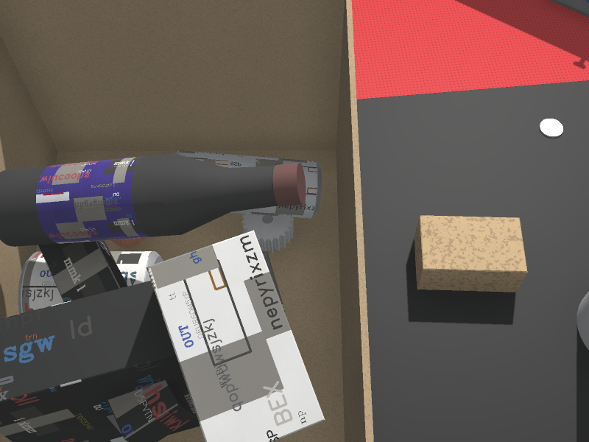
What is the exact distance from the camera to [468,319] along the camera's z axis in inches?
25.38

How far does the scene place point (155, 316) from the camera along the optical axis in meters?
0.472

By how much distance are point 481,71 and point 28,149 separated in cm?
150.7

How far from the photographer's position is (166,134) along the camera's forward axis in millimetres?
722

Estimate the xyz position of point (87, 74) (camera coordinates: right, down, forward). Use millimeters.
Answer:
(-188, -134, 648)

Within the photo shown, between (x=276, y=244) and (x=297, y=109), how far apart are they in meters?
0.132

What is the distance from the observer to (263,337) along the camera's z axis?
0.410m

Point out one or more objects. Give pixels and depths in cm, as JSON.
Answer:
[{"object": "box", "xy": [469, 253], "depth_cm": 63.3}, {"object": "coin", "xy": [551, 127], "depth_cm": 75.5}, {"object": "bottle", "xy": [135, 197], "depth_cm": 50.0}]

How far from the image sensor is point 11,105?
0.630 m

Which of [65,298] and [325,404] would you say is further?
[325,404]

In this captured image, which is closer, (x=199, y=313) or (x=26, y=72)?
(x=199, y=313)

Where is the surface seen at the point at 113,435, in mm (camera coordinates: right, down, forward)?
(-141, 166, 554)

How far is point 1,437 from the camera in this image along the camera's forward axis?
0.593 m

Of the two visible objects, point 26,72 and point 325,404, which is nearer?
point 325,404

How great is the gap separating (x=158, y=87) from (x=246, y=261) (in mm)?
301

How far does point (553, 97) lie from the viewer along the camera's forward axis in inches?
30.66

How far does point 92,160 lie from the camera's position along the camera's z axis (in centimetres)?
74.1

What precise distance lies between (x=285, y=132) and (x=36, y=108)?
24.3cm
